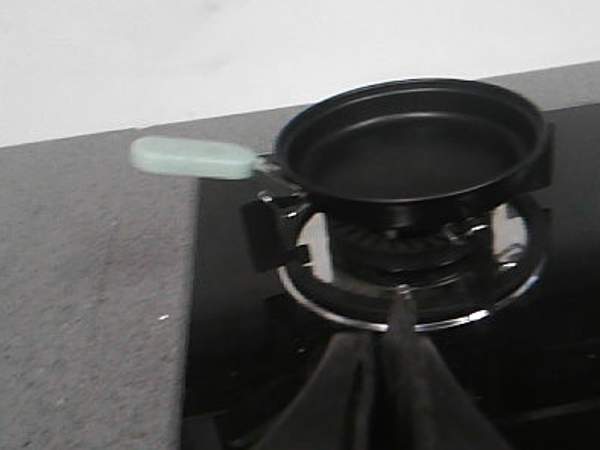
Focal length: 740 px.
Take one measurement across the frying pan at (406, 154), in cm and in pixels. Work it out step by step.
Physical size: about 22.8 cm
Edges: (131, 155), (547, 155)
Size in pixels = 547 - 131 = 416 px
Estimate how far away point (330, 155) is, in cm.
49.0
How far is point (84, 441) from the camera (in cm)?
38.6
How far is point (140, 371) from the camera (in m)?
0.426
